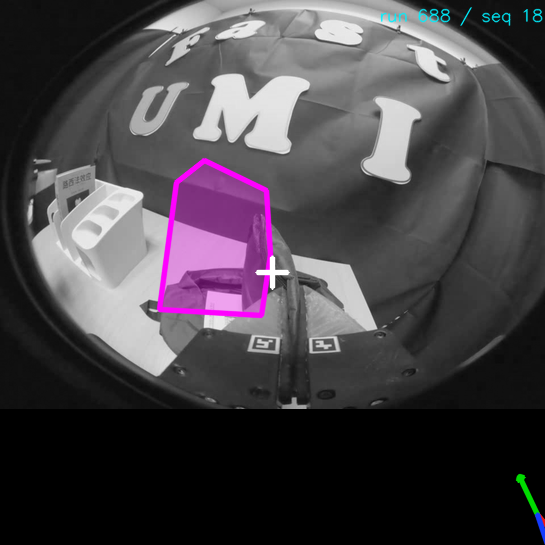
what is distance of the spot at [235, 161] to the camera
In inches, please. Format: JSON {"estimate_in": 23.5}
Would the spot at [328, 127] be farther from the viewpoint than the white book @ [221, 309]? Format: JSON {"estimate": true}
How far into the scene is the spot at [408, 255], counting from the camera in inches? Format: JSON {"estimate_in": 20.5}
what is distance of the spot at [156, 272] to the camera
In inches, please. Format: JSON {"estimate_in": 15.2}
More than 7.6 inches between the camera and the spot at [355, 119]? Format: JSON {"estimate": true}
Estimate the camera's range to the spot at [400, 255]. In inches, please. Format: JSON {"estimate_in": 21.0}
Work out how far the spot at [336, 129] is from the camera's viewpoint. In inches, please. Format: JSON {"estimate_in": 19.7}
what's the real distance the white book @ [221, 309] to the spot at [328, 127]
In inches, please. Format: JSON {"estimate_in": 23.7}
